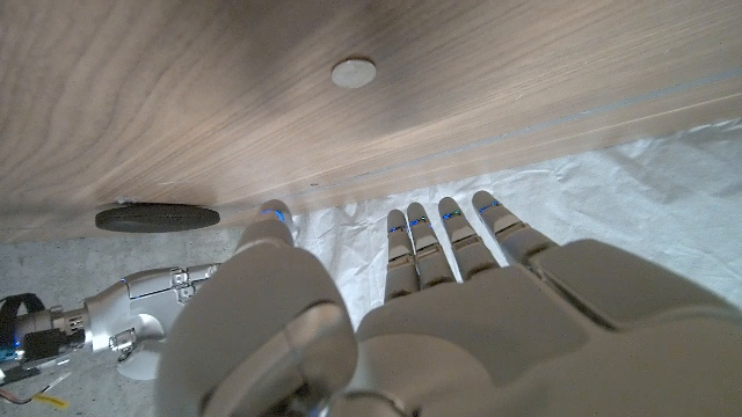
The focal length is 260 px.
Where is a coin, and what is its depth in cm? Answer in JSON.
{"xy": [353, 73], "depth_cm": 14.0}
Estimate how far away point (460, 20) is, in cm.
11.4
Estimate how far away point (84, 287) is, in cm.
63.5
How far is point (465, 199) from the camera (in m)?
0.570
